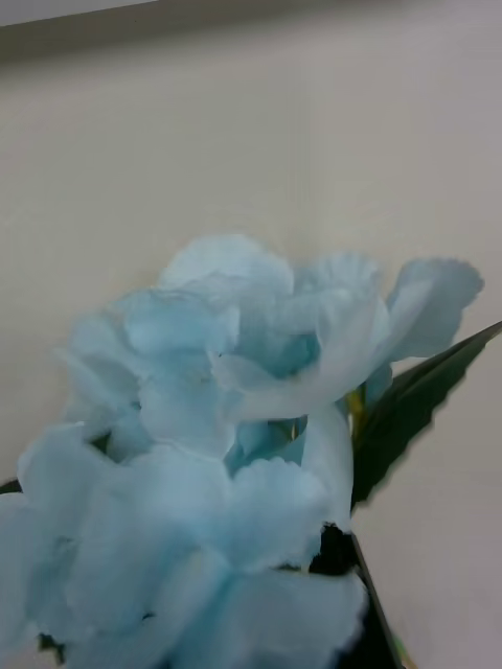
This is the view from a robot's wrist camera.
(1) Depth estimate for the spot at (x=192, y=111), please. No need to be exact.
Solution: Approx. 18 cm
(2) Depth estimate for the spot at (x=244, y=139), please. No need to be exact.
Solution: Approx. 18 cm
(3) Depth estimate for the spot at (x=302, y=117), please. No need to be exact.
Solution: Approx. 18 cm
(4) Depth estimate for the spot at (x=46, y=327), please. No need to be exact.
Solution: Approx. 18 cm
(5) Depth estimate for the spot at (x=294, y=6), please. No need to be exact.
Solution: Approx. 17 cm
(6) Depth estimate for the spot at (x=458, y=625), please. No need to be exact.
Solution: Approx. 24 cm
